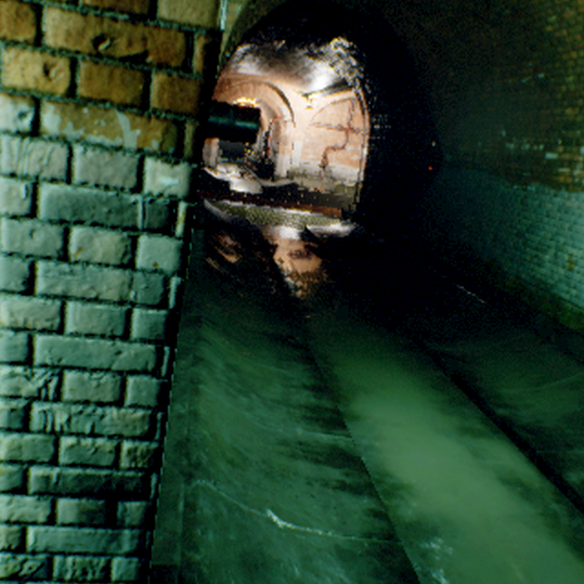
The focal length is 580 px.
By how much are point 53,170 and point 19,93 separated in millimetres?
172

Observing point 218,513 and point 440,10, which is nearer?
point 218,513

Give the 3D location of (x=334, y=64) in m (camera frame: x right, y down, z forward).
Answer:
(1.21, -6.48, 16.80)

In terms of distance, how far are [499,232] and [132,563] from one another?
833 centimetres

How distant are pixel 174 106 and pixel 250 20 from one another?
31.3 feet

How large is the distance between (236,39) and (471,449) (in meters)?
8.05

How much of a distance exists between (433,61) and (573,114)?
409cm

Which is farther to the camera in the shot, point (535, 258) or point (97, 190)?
point (535, 258)

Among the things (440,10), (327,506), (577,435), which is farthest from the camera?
(440,10)

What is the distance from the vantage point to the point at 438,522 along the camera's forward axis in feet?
13.2

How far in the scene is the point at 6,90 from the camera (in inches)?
49.6

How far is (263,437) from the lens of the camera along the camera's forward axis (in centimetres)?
434

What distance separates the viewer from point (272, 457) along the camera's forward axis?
4.11 meters

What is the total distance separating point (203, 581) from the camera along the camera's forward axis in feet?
8.31

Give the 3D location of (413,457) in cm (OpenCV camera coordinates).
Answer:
(101, 138, 486)

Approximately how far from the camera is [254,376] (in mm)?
5429

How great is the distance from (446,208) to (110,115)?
10258 millimetres

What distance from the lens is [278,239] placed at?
14501 millimetres

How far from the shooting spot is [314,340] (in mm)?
7416

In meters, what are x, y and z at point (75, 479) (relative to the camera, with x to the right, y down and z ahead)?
(-0.58, 0.50, 1.55)

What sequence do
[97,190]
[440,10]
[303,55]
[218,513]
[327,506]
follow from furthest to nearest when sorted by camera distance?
[303,55] > [440,10] > [327,506] > [218,513] > [97,190]

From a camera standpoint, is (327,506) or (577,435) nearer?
(327,506)

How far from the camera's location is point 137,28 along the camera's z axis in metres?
1.26
